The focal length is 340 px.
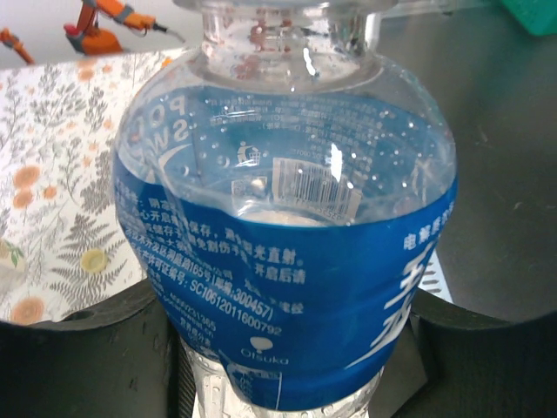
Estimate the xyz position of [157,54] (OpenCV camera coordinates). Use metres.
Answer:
(-0.220, -0.289, 0.629)

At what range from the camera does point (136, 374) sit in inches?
2.83

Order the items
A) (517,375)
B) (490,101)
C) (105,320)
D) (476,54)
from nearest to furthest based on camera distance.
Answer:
(517,375), (105,320), (490,101), (476,54)

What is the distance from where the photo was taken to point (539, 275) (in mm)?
394

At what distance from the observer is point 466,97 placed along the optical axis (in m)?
0.529

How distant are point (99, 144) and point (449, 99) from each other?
553 mm

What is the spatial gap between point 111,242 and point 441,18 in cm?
67.8

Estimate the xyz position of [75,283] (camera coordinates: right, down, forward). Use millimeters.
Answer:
(-251, 93, 425)

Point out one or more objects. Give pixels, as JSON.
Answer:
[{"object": "blue label", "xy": [287, 262]}]

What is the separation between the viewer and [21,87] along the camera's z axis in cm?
61.1

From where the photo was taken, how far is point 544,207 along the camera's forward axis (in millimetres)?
433

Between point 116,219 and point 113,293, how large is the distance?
103 mm

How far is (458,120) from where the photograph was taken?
50.9cm

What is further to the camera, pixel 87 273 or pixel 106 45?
pixel 106 45

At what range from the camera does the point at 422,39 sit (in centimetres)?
60.0

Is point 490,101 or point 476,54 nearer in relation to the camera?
point 490,101

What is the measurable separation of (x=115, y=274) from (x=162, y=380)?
0.385m

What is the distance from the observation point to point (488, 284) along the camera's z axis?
1.292 ft
